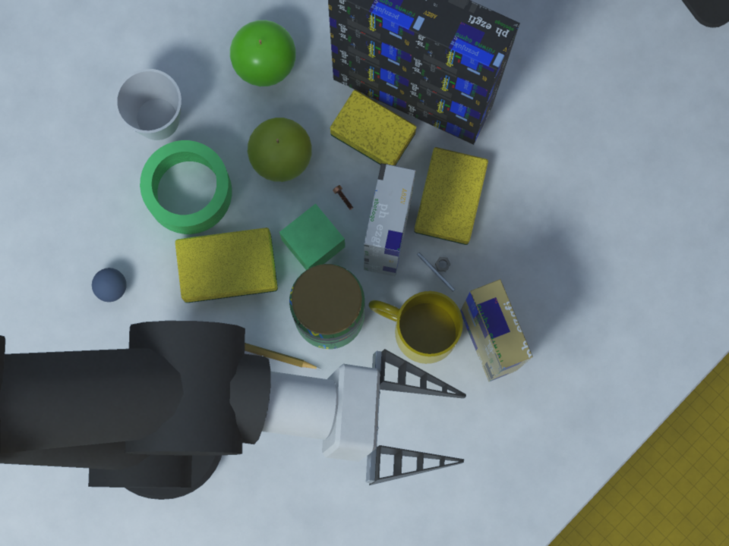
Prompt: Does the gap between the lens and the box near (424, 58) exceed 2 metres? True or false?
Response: false

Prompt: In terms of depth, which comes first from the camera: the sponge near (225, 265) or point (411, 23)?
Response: point (411, 23)

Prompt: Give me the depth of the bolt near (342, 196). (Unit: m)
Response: 1.68 metres

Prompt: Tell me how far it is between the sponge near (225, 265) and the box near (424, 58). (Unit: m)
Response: 0.36 metres

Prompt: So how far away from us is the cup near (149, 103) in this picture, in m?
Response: 1.70 metres

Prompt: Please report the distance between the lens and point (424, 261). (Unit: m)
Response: 1.67 metres

